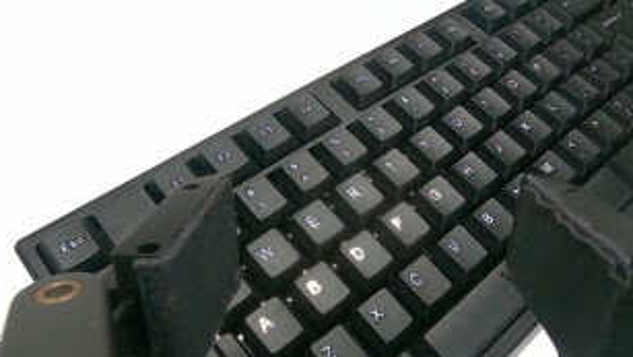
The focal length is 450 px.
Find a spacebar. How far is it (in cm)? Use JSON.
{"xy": [479, 320], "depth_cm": 14.4}
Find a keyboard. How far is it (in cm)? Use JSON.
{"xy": [582, 91], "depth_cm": 20.0}
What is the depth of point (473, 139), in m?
0.180
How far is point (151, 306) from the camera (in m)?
0.074
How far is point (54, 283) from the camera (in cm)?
7.4
